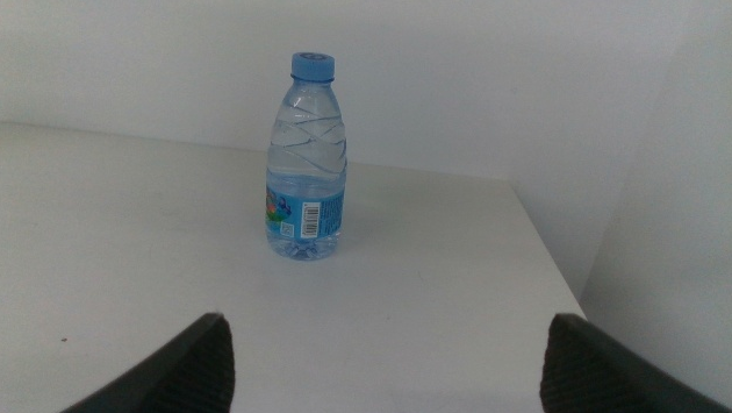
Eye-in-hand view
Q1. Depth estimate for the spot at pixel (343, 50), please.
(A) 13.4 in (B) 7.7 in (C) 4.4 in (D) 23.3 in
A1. (D) 23.3 in

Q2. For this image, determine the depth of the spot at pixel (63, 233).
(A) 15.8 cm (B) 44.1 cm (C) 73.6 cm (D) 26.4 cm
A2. (B) 44.1 cm

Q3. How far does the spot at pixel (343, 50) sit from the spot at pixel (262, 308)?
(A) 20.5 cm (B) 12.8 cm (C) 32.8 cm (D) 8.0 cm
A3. (C) 32.8 cm

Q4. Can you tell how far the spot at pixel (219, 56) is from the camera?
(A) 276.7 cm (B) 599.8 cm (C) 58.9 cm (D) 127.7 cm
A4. (C) 58.9 cm

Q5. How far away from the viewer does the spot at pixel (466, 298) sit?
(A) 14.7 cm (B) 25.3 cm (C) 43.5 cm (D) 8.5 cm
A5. (C) 43.5 cm

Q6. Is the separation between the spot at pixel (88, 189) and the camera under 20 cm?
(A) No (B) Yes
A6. (A) No

